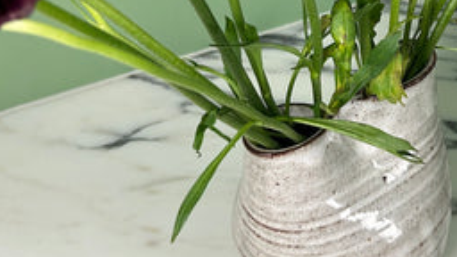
What's the camera's distance to the speckled glaze vase @ x=348, y=220? In centimeters, please. Roughly is fine.

72

Give me the direct distance from the green leaf @ x=365, y=136 to the speckled glaze vase @ x=348, y=220. In centimeters, please. Roughly is fine.

6

How much distance separates the camera from the green leaf @ x=365, y=136? In centimeters, please. Roughly is fine.

67

which one closer to camera, the surface at x=31, y=211 or the surface at x=275, y=229?

surface at x=275, y=229

From where this photo was taken, how far away is the surface at x=91, y=124? In centimeters, please. Roughly is fine.

94

Please tell me the depth of the surface at x=141, y=104 as seen from the camera. In centimeters, please. Roughly is fine.

96

